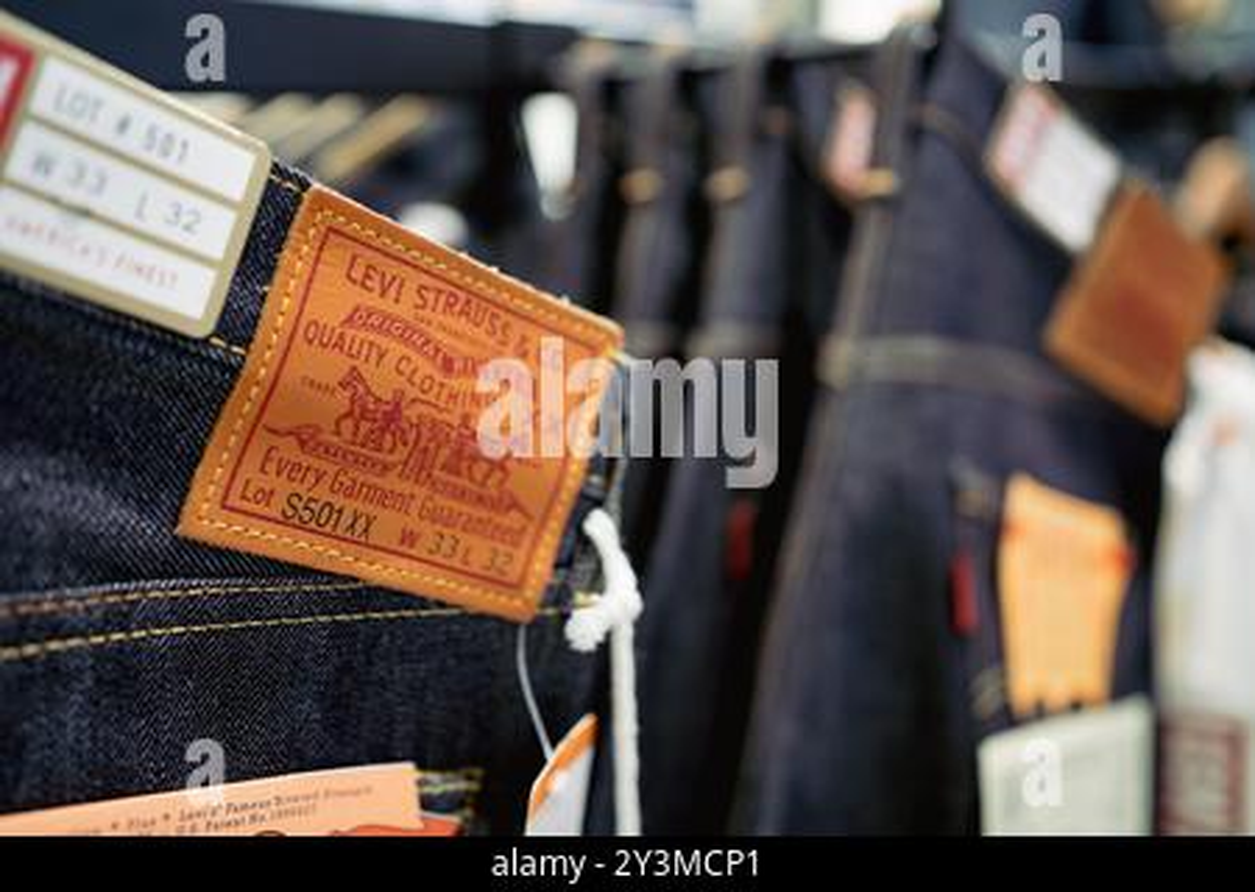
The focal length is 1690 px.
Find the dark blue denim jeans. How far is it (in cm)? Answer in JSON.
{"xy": [930, 491], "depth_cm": 75.3}
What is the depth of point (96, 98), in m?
0.452
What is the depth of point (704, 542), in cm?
79.8
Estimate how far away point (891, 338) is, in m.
0.750
